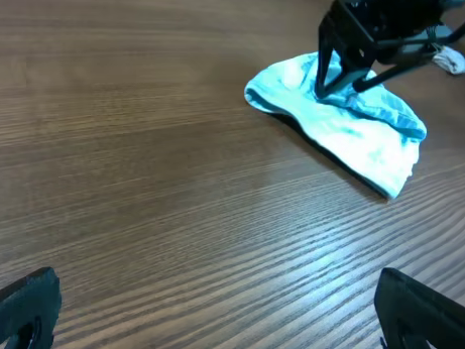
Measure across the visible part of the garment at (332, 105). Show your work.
Real span ~ 19.3 cm
Opposite edges: (272, 65), (416, 162)
Span in the image = sqrt((416 - 272)**2 + (162 - 65)**2) = 174 px
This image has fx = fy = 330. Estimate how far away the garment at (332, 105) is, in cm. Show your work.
Depth = focal length * real span / span in the image = 330 * 19.3 / 174 = 36.6 cm
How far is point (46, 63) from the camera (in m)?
0.283
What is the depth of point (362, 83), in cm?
36.8
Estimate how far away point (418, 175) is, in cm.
36.1
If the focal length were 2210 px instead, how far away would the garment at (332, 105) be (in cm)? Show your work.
Depth = focal length * real span / span in the image = 2210 * 19.3 / 174 = 245.1 cm
